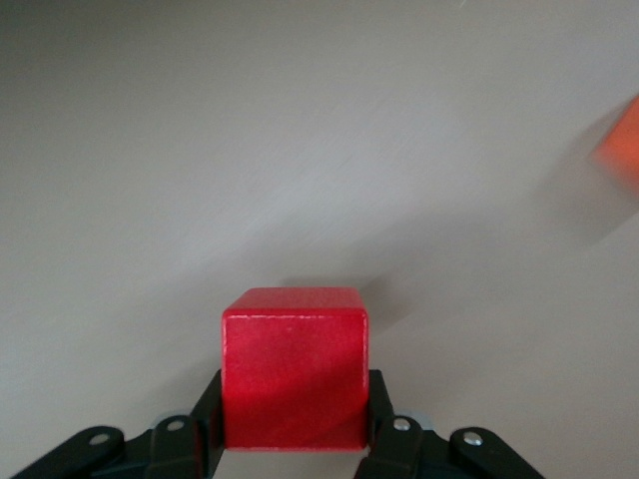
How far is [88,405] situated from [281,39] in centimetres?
24.1

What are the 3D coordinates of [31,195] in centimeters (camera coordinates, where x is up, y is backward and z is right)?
(2.8, -22.0, -16.7)

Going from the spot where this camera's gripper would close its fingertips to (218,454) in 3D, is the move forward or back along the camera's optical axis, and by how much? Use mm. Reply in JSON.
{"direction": "back", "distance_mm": 32}

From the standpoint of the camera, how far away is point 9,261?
8.64 inches

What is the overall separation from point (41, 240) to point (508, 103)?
28.7cm

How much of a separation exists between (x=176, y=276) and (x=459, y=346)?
0.172 m

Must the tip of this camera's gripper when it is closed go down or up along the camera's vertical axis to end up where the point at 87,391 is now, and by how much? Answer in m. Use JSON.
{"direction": "down", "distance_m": 0.023}

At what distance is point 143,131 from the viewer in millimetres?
223

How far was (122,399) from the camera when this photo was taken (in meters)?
0.222

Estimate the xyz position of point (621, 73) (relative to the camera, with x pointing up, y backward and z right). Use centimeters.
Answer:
(10.4, -23.5, 18.3)

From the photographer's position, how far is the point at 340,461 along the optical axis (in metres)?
0.228

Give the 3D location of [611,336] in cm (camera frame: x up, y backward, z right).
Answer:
(-5.7, -23.5, 17.7)

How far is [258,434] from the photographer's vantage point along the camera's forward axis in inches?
5.16

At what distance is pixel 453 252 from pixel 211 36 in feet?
0.630

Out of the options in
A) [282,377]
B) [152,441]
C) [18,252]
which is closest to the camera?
[152,441]

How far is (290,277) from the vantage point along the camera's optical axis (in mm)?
227

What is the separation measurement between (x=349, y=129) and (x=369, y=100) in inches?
0.83

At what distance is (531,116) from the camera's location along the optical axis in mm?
233

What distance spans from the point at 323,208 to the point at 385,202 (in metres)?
0.037

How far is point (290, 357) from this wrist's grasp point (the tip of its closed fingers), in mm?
41

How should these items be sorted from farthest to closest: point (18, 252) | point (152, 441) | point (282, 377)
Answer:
point (18, 252)
point (282, 377)
point (152, 441)

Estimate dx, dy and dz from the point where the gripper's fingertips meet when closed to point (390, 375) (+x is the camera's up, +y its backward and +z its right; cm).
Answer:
(-1.6, -6.5, 5.1)

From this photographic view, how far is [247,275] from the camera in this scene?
22.6 centimetres

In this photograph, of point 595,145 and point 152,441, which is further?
point 595,145

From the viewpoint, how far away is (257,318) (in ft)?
0.427

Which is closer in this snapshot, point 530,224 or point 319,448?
point 319,448

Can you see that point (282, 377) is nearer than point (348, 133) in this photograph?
Yes
